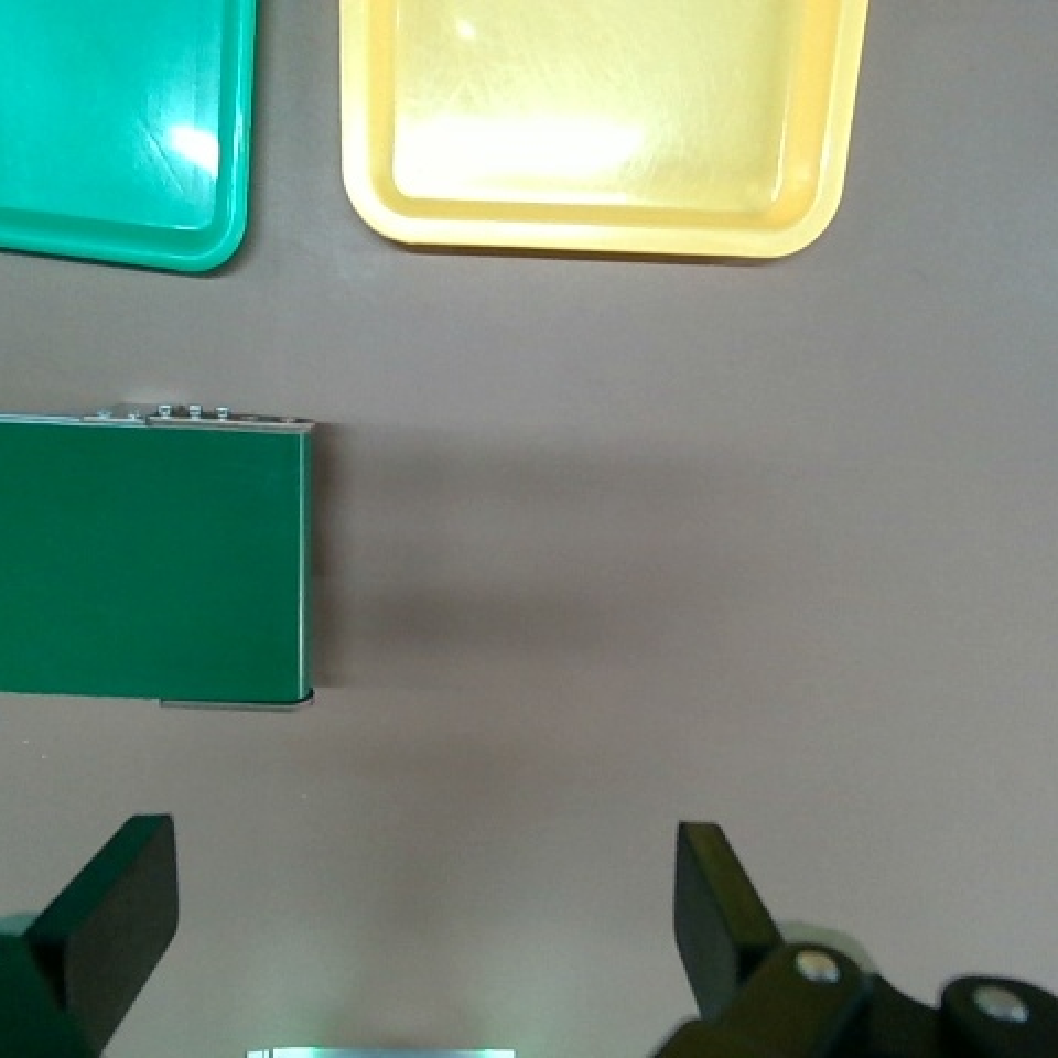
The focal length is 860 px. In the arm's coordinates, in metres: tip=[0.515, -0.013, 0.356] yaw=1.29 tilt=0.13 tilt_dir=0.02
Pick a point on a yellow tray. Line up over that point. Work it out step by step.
Yellow tray: pixel (605, 126)
Going straight down, the gripper lands at: (443, 491)
Offset right in the picture ~ 0.093 m
Offset up in the picture ~ 0.202 m
Picture right, in the arm's axes = (cos(yaw), sin(yaw)) = (cos(1.29), sin(1.29)) = (0.277, 0.961)
Picture up, in the arm's axes = (-sin(yaw), cos(yaw)) = (-0.961, 0.277)
Move = offset right * picture right + offset up * picture up = 0.093 * (0.277, 0.961) + 0.202 * (-0.961, 0.277) = (-0.168, 0.145) m
Goal = tip + move = (0.515, -0.013) + (-0.168, 0.145) = (0.347, 0.132) m
Distance to move = sqrt((-0.168)**2 + 0.145**2) = 0.222 m
Already lined up (within 0.02 m)? 0.222 >= 0.02, so no
